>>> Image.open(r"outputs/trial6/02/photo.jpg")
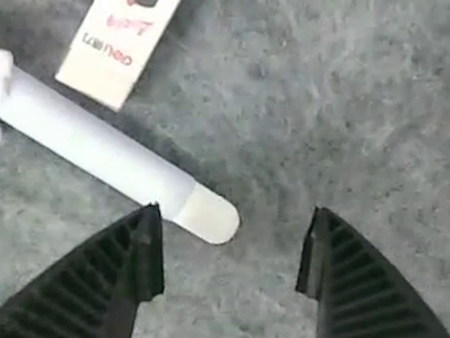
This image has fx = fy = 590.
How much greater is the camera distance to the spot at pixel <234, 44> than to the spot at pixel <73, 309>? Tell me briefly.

48 millimeters.

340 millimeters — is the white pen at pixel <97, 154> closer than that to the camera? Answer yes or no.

yes

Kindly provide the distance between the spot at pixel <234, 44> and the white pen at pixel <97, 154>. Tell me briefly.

Estimated: 44 millimeters.

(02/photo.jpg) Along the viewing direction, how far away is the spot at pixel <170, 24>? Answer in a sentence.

That's 145 millimeters.

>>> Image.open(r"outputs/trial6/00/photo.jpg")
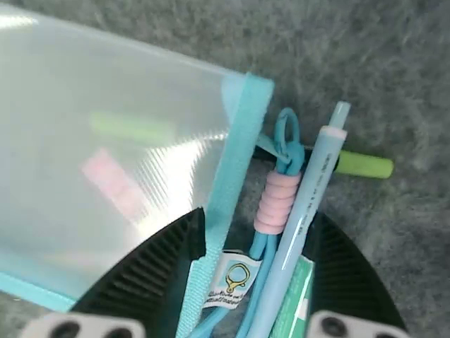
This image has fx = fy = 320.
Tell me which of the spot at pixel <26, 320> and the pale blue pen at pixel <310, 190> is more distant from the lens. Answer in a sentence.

That would be the spot at pixel <26, 320>.

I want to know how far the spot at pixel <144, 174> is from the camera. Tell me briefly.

About 165 millimeters from the camera.

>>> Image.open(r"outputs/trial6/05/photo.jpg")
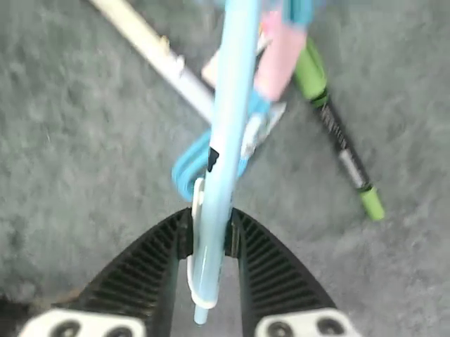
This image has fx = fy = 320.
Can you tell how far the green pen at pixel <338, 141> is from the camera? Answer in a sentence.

That's 206 millimeters.

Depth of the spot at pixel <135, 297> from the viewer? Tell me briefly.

About 85 millimeters from the camera.

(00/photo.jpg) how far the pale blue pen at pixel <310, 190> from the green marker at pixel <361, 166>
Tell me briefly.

29 millimeters

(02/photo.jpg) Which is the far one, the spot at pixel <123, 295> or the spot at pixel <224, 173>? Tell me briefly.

Probably the spot at pixel <224, 173>.

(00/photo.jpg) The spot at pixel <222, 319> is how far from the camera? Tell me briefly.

Looks like 180 millimeters.

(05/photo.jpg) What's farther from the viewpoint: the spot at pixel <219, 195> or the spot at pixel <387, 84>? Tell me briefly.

The spot at pixel <387, 84>.

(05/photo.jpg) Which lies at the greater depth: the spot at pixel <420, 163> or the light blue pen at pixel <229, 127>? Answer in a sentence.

The spot at pixel <420, 163> is more distant.

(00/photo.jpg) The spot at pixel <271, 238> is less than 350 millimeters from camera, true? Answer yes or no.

yes

